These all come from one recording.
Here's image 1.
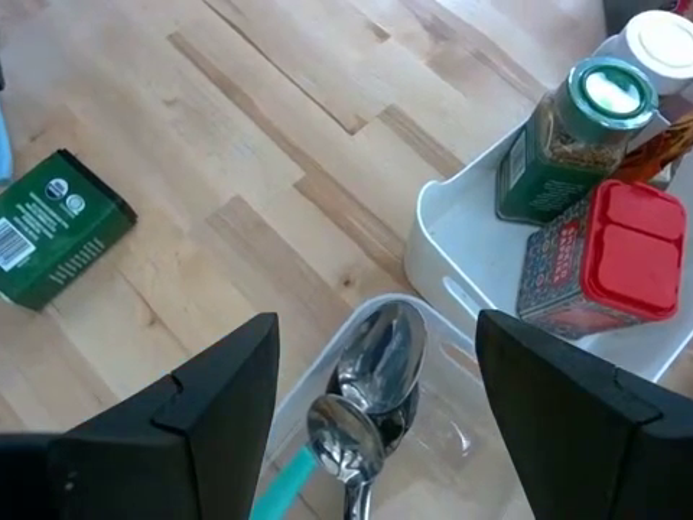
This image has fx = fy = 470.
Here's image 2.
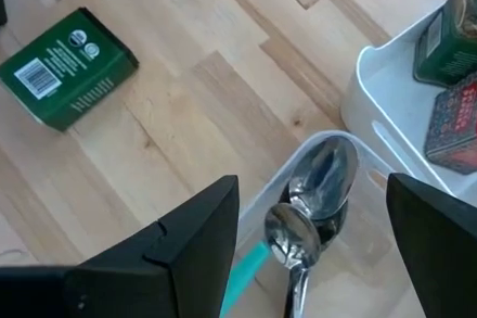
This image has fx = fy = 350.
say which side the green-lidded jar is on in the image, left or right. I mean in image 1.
right
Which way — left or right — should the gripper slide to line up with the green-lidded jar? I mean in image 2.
right
